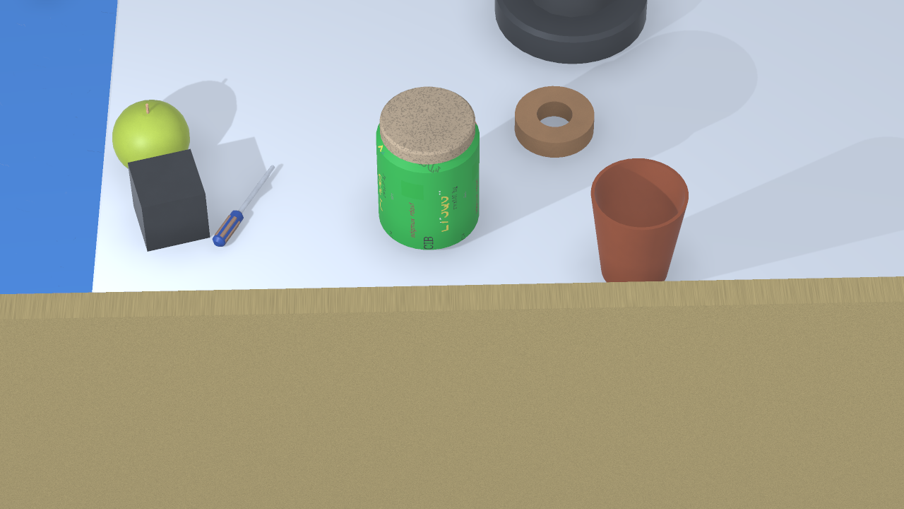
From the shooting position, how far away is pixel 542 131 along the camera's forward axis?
7.831 feet

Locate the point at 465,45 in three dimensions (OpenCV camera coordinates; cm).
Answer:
(1.2, -19.4, 248.7)

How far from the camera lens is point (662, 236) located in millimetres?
2220

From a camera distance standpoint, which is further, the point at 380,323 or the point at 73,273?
the point at 73,273

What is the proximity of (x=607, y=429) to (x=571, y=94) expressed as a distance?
29.63 inches

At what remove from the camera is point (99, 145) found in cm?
332.1

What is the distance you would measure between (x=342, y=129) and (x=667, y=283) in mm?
826

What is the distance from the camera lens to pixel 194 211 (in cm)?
229.9

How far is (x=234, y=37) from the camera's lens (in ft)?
8.186

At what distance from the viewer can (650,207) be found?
228.7cm

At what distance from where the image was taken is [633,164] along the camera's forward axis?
7.411 feet

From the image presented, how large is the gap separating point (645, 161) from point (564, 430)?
58.6cm

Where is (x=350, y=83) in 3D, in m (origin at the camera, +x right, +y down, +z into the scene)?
(-0.093, -0.157, 2.455)

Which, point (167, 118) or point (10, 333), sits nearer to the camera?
point (10, 333)

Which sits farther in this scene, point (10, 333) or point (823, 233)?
point (823, 233)

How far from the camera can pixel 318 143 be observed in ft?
7.887

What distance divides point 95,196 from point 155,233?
3.203 feet
